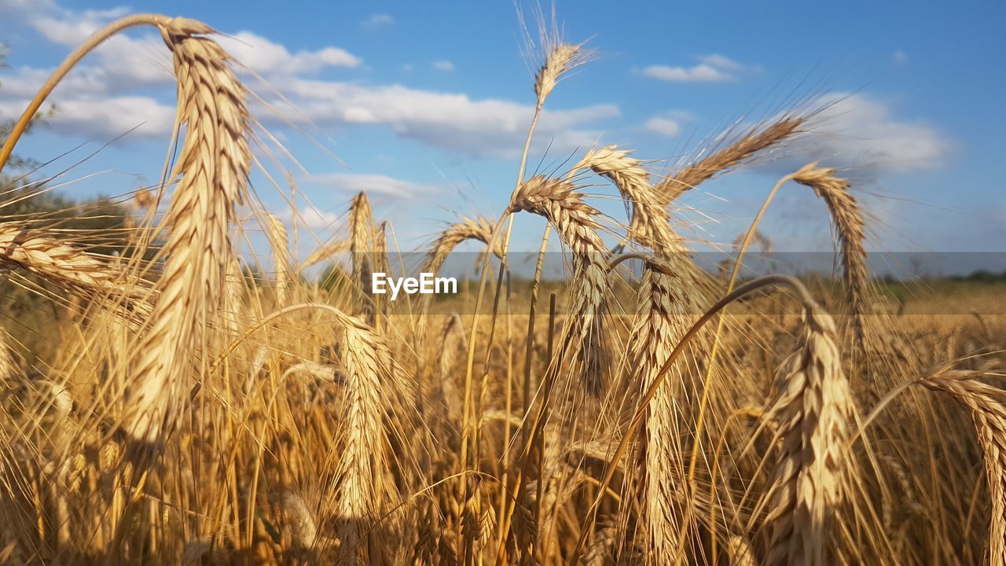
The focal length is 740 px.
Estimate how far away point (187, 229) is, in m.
0.186
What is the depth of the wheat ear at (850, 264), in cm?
39.3
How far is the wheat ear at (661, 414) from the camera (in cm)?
23.3
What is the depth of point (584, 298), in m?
0.244
